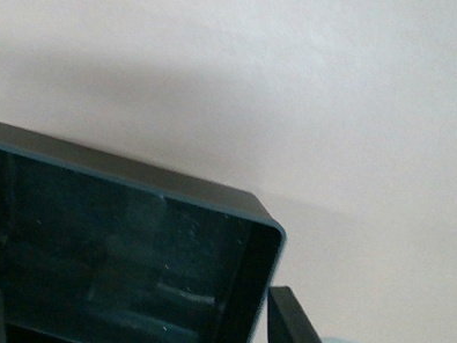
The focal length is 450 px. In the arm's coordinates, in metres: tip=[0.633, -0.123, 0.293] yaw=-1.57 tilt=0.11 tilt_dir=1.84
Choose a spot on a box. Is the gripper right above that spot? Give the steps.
Box: pixel (131, 268)
Where the gripper would land: (184, 147)
Offset right in the image ~ -0.056 m
Offset up in the image ~ -0.129 m
Image right, in the arm's axes = (cos(yaw), sin(yaw)) = (cos(-1.57), sin(-1.57)) = (0.001, -1.000)
Image up, in the arm's axes = (-sin(yaw), cos(yaw)) = (1.000, 0.001)
Move = offset right * image right + offset up * image up = -0.056 * (0.001, -1.000) + (-0.129) * (1.000, 0.001) = (-0.129, 0.056) m
New position = tip + move = (0.633, -0.123) + (-0.129, 0.056) = (0.504, -0.067) m
Distance to move = sqrt((-0.129)**2 + 0.056**2) = 0.141 m
Lined up (within 0.02 m)? 0.141 >= 0.02, so no
